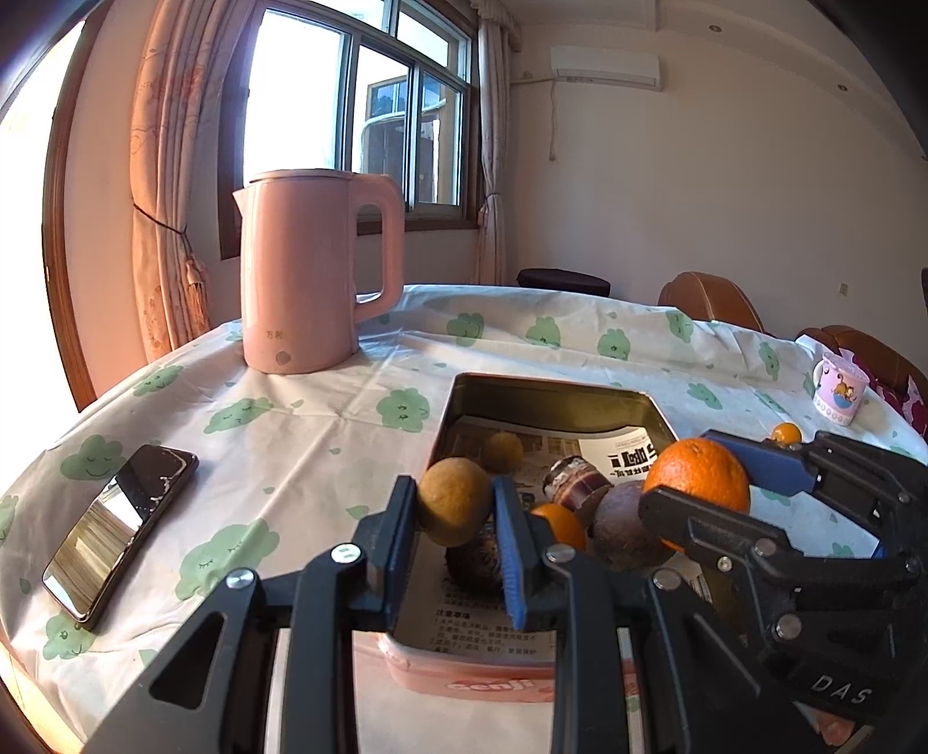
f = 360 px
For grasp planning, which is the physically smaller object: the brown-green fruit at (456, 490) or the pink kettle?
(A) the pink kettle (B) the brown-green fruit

B

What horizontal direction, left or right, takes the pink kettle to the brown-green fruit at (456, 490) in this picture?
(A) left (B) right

B

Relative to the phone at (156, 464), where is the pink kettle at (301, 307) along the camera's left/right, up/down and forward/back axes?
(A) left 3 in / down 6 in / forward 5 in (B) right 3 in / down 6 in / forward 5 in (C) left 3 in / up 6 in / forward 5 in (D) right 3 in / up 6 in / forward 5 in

D

